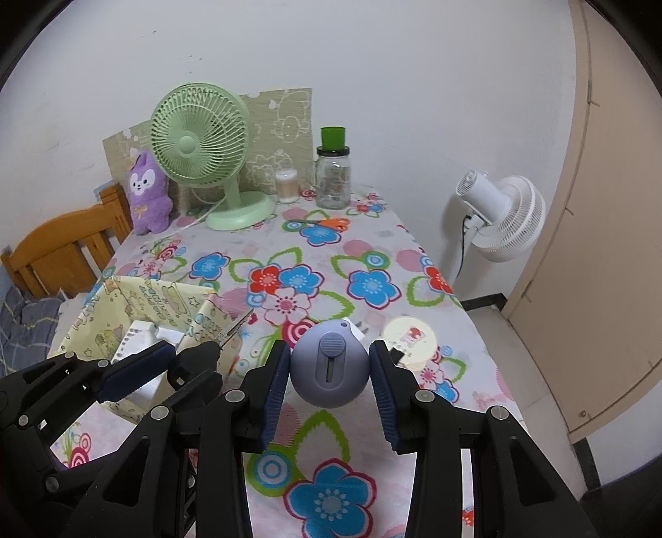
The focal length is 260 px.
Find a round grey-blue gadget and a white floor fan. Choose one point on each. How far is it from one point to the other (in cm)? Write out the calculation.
Round grey-blue gadget: at (329, 363), depth ≈ 11.4 cm
White floor fan: at (507, 221), depth ≈ 56.3 cm
Gap across the image ≈ 53.4 cm
Depth gap = 56.3 - 11.4 = 44.9 cm
Distance = sqrt(gap across the image^2 + depth gap^2) = sqrt(53.4^2 + 44.9^2) = 69.8 cm
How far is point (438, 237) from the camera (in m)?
0.857
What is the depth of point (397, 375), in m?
0.090
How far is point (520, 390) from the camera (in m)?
0.883
